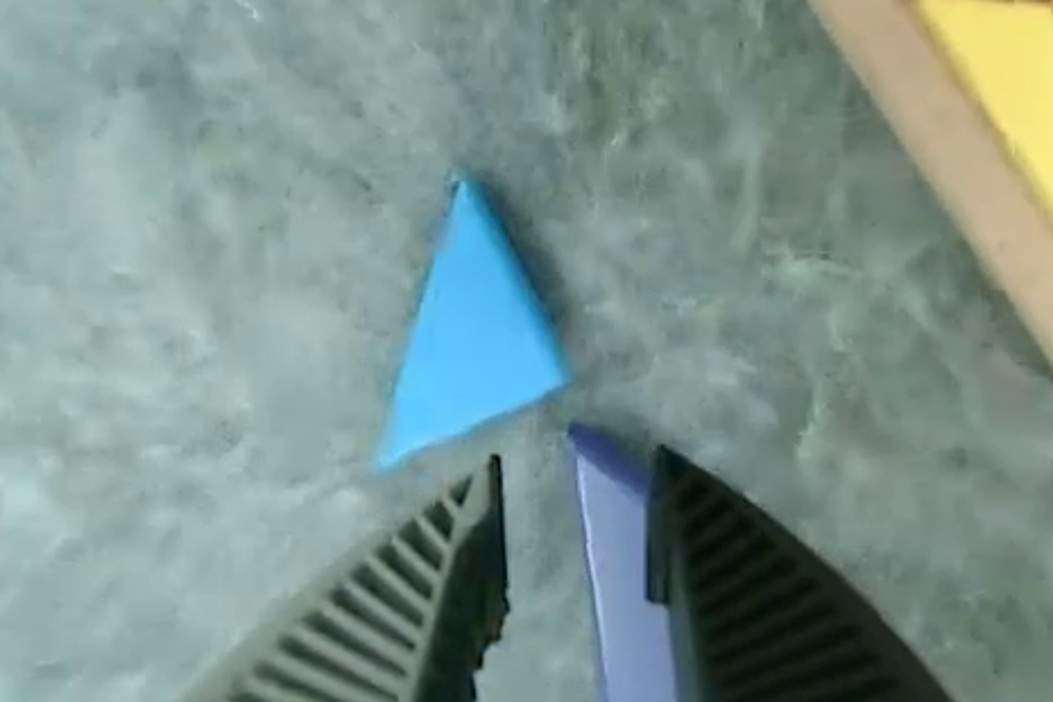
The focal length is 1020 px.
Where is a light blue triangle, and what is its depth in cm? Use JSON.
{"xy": [474, 329], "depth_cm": 16.1}
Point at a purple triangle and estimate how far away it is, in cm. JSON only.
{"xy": [621, 612], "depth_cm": 17.3}
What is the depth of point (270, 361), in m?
0.169
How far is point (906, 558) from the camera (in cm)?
17.9
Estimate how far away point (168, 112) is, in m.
0.158
